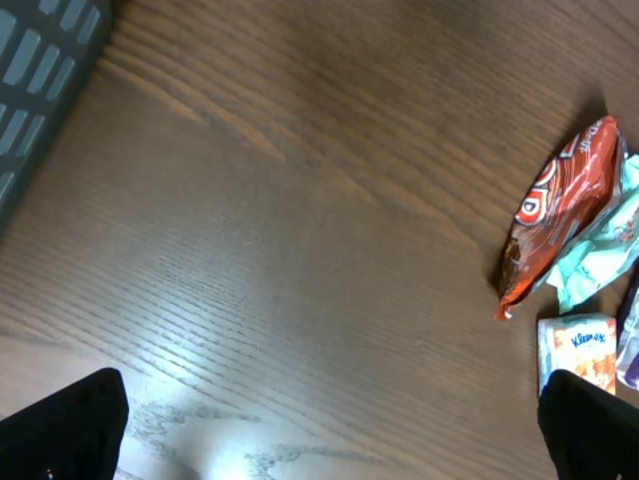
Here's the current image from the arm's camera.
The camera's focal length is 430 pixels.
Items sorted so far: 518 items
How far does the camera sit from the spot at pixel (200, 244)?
I'd say 31.2cm.

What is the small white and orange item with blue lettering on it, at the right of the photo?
A Kleenex tissue pack

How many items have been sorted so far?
So far, 518 items have been sorted.

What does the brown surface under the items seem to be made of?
It seems to be made of wood, with a visible grain.

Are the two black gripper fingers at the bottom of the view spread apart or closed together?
They are spread wide apart.

